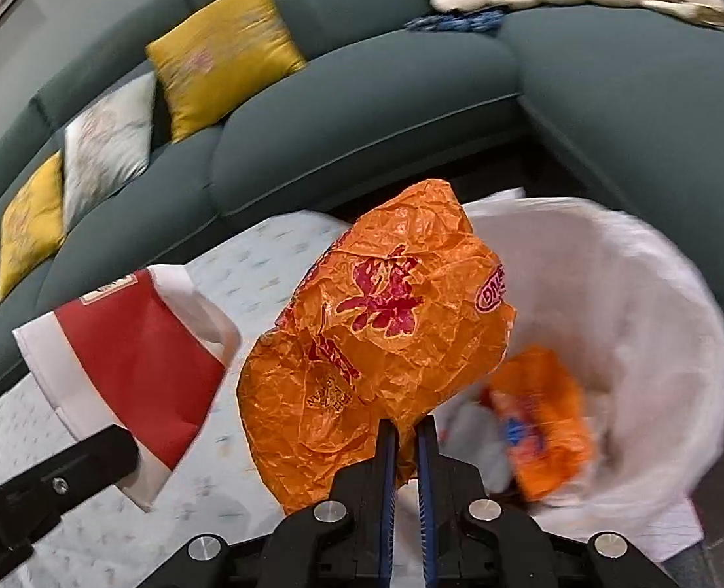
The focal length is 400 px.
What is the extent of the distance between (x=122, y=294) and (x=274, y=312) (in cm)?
22.0

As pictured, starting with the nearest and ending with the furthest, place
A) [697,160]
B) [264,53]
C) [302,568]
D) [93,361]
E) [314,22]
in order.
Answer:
1. [302,568]
2. [93,361]
3. [697,160]
4. [264,53]
5. [314,22]

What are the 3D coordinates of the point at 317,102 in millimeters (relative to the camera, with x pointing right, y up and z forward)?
(-104, 414, 806)

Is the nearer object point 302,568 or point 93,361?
point 302,568

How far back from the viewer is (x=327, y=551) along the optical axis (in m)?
0.067

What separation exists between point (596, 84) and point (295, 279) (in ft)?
1.849

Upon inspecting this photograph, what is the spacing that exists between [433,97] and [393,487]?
2.624 ft

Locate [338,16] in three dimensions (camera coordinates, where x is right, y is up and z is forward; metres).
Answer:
(-0.098, 0.849, 1.027)

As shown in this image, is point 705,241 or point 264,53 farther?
point 264,53

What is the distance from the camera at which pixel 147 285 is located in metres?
0.157

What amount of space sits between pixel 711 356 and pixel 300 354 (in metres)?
0.230

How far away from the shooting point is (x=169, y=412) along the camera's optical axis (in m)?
0.143

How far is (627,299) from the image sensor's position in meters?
0.273

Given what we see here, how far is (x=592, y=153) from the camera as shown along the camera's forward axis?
52.8 cm

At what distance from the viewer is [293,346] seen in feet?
0.501

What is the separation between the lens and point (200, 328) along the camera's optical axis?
6.34 inches

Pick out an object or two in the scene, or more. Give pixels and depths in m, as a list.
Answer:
- white-lined trash bin (654, 312): 0.243 m
- orange crumpled snack bag (380, 345): 0.112 m

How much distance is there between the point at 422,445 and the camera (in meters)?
0.100
